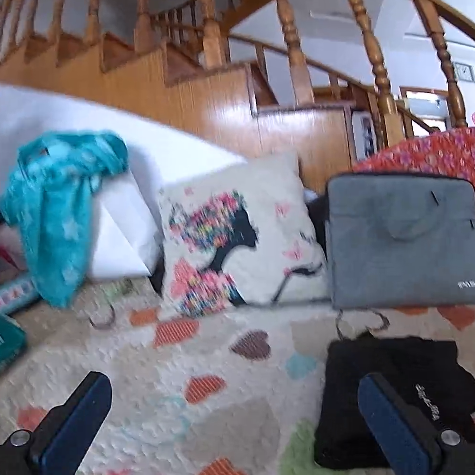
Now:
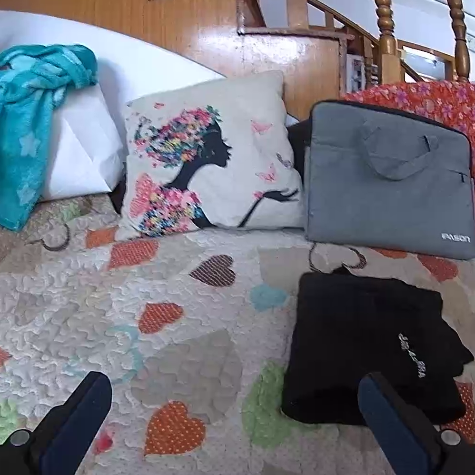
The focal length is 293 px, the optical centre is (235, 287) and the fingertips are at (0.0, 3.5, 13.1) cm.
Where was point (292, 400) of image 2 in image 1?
[323, 450]
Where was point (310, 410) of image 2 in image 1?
[339, 457]
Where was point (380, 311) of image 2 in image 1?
[397, 367]
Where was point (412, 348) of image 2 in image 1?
[428, 396]
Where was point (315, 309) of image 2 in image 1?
[340, 369]
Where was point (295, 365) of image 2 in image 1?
[324, 420]
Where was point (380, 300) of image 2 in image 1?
[396, 357]
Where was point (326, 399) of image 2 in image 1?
[353, 447]
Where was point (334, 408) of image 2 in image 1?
[360, 455]
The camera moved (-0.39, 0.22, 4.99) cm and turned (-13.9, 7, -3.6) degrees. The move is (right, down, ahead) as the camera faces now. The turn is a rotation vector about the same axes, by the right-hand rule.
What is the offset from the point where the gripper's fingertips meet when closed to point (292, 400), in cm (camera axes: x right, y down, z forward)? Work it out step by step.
Same point in image 1: (323, 450)
Lens distortion: too large to triangulate
Depth: about 22.5 cm
Right of the camera: about 4.7 cm
Down from the camera: about 9.3 cm
From the fingertips = (right, down, depth) - fingertips = (4.7, 9.3, 22.5) - (0.0, 3.5, 13.1) = (4.7, 5.8, 9.4) cm
Would the fingertips close on that exact spot? no
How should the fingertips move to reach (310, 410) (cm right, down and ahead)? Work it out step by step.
Same point in image 1: (339, 457)
Lens distortion: too large to triangulate
Depth: about 23.4 cm
Right of the camera: about 6.5 cm
Down from the camera: about 10.7 cm
From the fingertips = (right, down, depth) - fingertips = (6.5, 10.7, 23.4) - (0.0, 3.5, 13.1) = (6.5, 7.2, 10.3) cm
Would the fingertips close on that exact spot? no
